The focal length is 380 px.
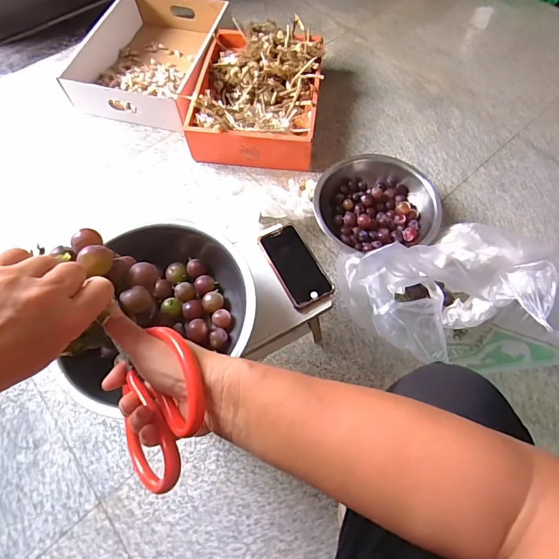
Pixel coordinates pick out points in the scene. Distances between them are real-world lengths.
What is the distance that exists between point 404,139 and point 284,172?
0.334 metres

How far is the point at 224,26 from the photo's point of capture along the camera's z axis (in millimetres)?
1008

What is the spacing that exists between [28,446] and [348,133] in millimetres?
962

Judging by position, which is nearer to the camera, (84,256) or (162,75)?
(84,256)

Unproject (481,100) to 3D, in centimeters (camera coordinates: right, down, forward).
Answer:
(57.2, -50.6, 102.9)

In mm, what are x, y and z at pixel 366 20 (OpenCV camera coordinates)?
(284, -851, 1184)

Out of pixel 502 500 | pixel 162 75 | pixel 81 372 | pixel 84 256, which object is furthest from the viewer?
pixel 162 75

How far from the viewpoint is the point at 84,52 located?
0.982 m

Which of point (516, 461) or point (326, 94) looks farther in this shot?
point (326, 94)

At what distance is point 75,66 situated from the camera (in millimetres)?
974

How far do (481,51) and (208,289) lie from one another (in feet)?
3.896

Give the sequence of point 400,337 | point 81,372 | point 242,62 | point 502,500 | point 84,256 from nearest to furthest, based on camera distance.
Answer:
point 502,500 → point 84,256 → point 81,372 → point 400,337 → point 242,62

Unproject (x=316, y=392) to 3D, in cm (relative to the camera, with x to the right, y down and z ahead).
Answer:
(2.4, 7.3, 25.6)

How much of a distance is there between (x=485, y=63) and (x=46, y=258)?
1333mm

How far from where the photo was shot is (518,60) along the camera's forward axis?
1.121 m

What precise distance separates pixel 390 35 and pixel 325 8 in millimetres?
271

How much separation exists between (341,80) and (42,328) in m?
1.091

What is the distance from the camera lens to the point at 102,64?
1.050m

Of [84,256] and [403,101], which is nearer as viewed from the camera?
[84,256]

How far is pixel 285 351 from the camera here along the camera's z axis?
749mm

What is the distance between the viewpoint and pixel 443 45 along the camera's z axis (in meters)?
1.157

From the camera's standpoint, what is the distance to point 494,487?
0.660 ft

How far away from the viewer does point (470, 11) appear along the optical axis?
3.893 ft
